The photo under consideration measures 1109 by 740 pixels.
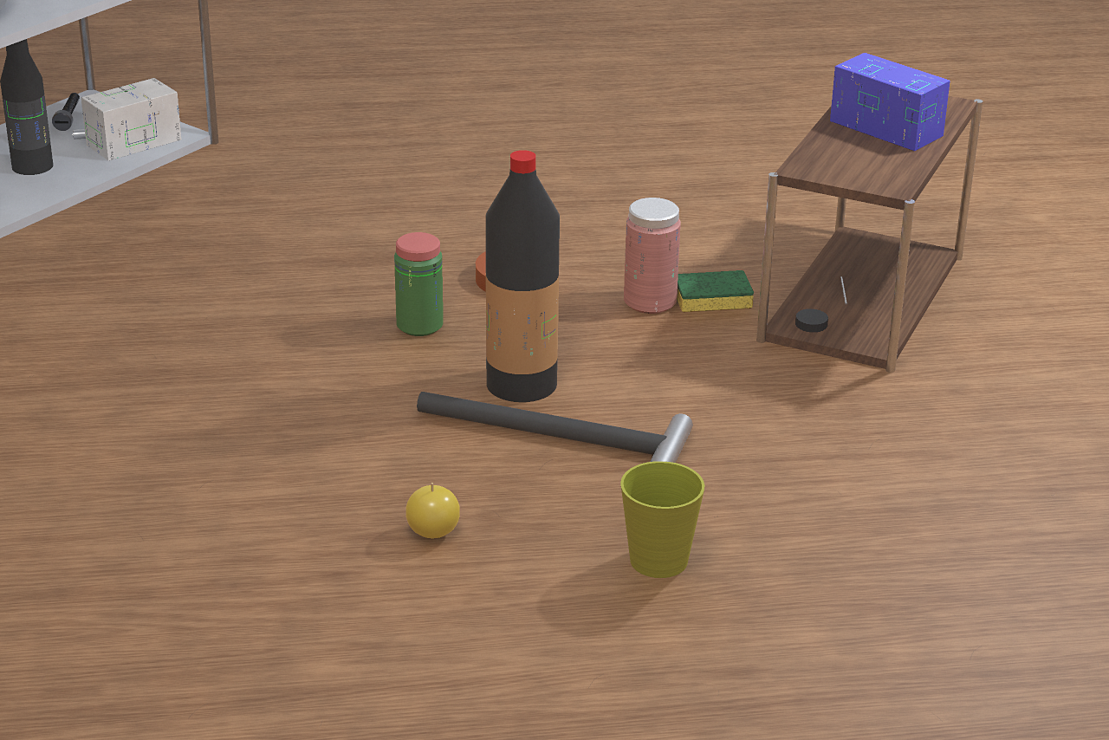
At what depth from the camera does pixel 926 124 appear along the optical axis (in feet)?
8.395

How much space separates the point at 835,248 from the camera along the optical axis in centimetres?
281.7

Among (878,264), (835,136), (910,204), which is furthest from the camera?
(878,264)

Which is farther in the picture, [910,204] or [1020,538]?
[910,204]

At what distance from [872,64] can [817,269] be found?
30.5 centimetres

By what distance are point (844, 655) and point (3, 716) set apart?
0.840 meters

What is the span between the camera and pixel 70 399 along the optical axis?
2.474m

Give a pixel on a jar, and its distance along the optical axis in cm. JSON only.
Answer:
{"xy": [651, 255], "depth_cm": 262.6}

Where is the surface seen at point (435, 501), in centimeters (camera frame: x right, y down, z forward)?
(-13.0, 14.3, 220.7)

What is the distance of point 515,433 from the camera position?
242.2cm

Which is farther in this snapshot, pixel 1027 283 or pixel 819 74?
pixel 819 74

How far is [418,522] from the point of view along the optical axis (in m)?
2.208

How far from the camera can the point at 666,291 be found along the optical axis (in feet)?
8.728

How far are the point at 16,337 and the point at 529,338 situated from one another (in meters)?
0.682

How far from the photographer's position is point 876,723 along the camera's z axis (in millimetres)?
1981

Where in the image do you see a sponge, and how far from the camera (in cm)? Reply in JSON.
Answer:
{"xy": [714, 291], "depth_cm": 267.8}

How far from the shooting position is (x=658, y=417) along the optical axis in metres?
2.458

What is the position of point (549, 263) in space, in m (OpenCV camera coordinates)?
(-0.006, -0.126, 2.401)

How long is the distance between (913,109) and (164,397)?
996 millimetres
